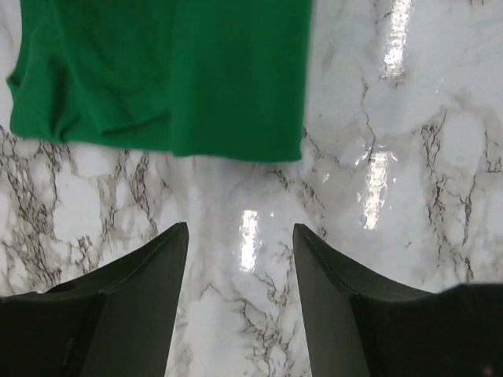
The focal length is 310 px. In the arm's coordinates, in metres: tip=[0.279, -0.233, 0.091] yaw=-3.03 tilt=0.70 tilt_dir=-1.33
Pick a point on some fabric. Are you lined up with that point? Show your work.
Fabric: at (194, 76)
Going straight down, the gripper lands at: (255, 201)
Gap right in the picture ≈ -0.035 m
Gap up in the picture ≈ 0.081 m
Picture right, in the arm's axes = (cos(yaw), sin(yaw)) = (cos(-3.03), sin(-3.03)) = (-0.994, -0.111)
Picture up, in the arm's axes = (-sin(yaw), cos(yaw)) = (0.111, -0.994)
Move = gap right · picture right + gap up · picture up = -0.035 · (-0.994, -0.111) + 0.081 · (0.111, -0.994) = (0.044, -0.077) m
New position = tip + move = (0.279, -0.233) + (0.044, -0.077) = (0.323, -0.310) m
Length of the move = √(0.044² + (-0.077)²) = 0.089 m
Lined up (within 0.02 m)? 0.089 ≥ 0.02, so no
